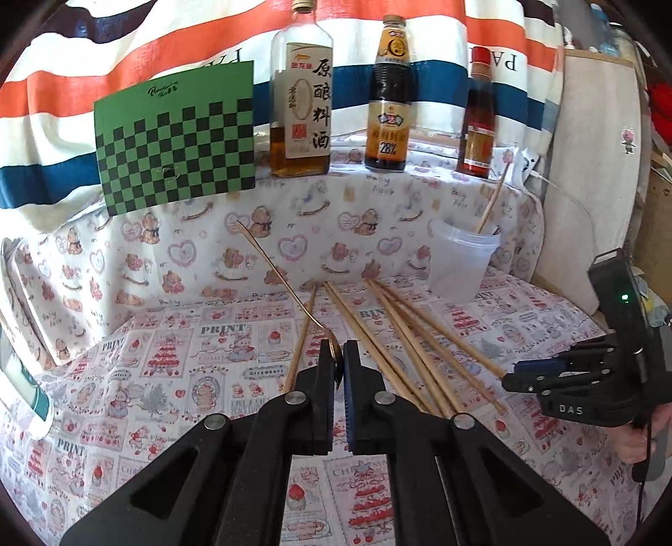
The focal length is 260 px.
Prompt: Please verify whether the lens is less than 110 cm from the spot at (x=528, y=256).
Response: Yes

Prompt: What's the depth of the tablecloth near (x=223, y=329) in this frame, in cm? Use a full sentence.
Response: Seen from the camera, the tablecloth near (x=223, y=329) lies at a depth of 27.4 cm.

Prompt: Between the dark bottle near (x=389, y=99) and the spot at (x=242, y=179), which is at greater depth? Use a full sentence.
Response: Looking at the dark bottle near (x=389, y=99) and the spot at (x=242, y=179), the one further back is the dark bottle near (x=389, y=99).

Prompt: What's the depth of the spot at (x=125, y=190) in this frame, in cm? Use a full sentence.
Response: Relative to the camera, the spot at (x=125, y=190) sits at a depth of 18.8 cm.

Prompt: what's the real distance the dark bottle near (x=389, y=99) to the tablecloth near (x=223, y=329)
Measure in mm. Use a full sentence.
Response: Taking depth into account, the dark bottle near (x=389, y=99) and the tablecloth near (x=223, y=329) are 353 mm apart.

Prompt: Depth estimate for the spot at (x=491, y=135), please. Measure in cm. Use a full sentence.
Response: The camera sees the spot at (x=491, y=135) at a depth of 32.8 cm.

